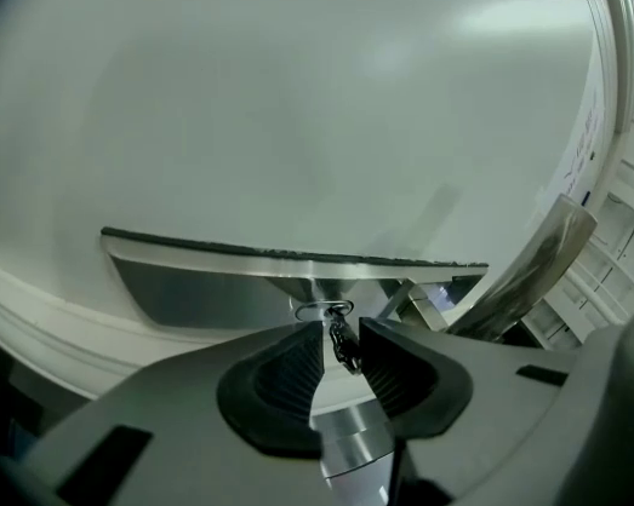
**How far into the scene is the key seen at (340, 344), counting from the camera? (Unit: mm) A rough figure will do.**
104

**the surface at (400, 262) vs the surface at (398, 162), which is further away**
surface at (400, 262)

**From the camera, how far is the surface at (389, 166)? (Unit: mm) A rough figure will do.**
71

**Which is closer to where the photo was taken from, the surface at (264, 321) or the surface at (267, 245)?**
surface at (267, 245)

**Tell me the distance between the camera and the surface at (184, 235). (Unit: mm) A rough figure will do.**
72

